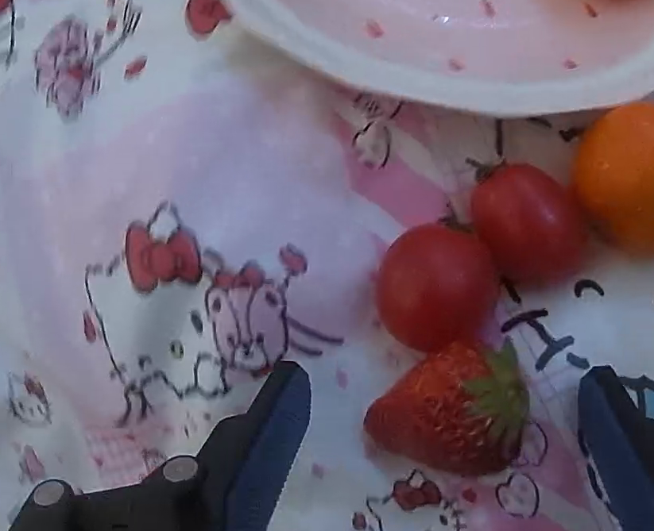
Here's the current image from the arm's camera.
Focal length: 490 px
**Question:** How much farther off is pixel (332, 109) than pixel (544, 477)? I need it in inches. Leave out the unit.
**Answer:** 1.4

**Question:** How far from the camera would you say pixel (216, 165) is? I need it in inches. Leave out the unit.
**Answer:** 5.3

**Question:** i need the depth for pixel (217, 250)
I need it in inches. Leave out the unit.
**Answer:** 5.2

**Question:** Looking at this photo, what's the depth of pixel (547, 285)? I need it in inches. Leave out the unit.
**Answer:** 5.0

**Question:** How far into the scene is pixel (558, 239), counting from the camera? I need it in inches. Leave out the unit.
**Answer:** 4.6

**Question:** In the actual world, pixel (216, 165) is how far from pixel (332, 109)? I need it in inches. Leave out the unit.
**Answer:** 1.5

